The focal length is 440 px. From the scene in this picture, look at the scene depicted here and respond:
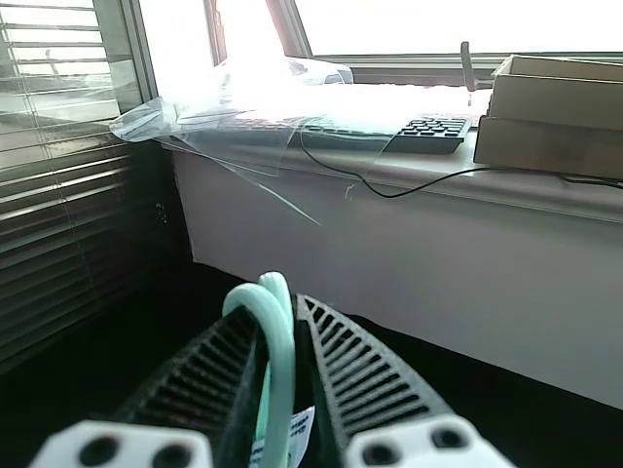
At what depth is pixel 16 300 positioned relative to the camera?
69.7cm

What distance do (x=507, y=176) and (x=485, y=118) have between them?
0.07 metres

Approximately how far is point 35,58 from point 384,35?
2.359ft

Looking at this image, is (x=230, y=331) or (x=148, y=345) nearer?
(x=230, y=331)

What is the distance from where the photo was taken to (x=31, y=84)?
67.4 cm

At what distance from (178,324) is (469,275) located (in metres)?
0.50

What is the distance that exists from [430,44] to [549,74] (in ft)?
1.65

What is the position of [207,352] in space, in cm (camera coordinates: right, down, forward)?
(-2.7, 2.8, 10.4)

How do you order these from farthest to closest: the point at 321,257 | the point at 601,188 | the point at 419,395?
the point at 321,257
the point at 601,188
the point at 419,395

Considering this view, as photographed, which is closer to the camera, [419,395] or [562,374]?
[419,395]

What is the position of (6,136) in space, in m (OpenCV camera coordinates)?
(-0.474, -0.145, 0.655)

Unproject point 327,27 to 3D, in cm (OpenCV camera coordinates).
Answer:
(1.1, -51.9, 111.1)

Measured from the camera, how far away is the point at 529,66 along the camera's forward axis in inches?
21.69

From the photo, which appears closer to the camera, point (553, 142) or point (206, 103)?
point (553, 142)

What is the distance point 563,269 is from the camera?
473 millimetres

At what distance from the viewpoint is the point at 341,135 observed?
0.60 meters

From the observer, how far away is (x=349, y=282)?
675mm

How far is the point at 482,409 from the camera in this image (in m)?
0.53

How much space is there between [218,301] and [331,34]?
72.9cm

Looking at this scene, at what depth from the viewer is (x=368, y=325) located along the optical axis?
2.233ft

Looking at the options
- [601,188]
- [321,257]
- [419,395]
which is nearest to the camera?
[419,395]

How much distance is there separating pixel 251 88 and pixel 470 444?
83.5 centimetres

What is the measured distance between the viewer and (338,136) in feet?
1.95
